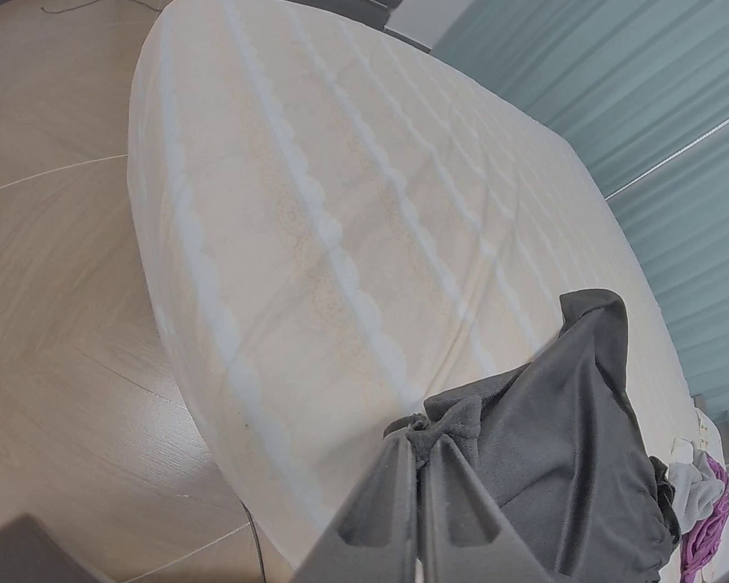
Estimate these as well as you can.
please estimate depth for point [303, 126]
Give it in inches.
approximately 7.9 inches
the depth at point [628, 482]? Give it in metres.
approximately 0.218 metres
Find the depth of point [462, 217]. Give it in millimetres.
approximately 247 millimetres
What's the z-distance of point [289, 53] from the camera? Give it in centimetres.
approximately 23.0 centimetres
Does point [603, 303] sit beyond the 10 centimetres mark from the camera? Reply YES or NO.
YES
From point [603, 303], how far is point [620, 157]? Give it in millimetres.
approximately 1476 millimetres
